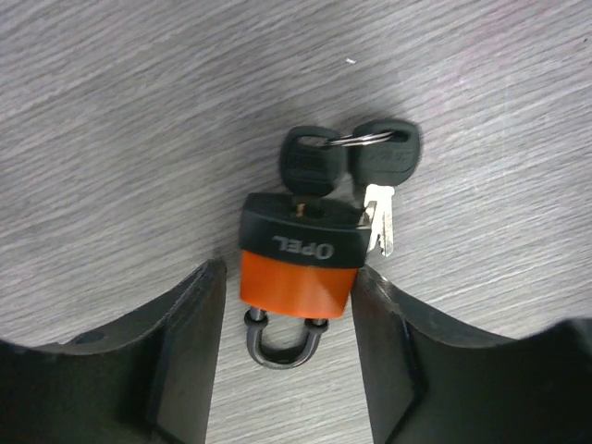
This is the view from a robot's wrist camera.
### What's the distance to the key @ x=308, y=166 from the camera position? Roughly is fine.
Around 5 inches

### Is the table @ x=111, y=111 farther from the camera than the shackle @ x=282, y=347, or is it the other way around?
The shackle

### Find the depth of the point at x=211, y=255. Roughly is fine.
Around 6 inches

### Estimate how far from the lens the point at x=15, y=251 is. Roughly is fine.
Around 6 inches

### If you measured from the camera, would the point at x=144, y=64 or the point at x=150, y=281 be closer?
The point at x=144, y=64

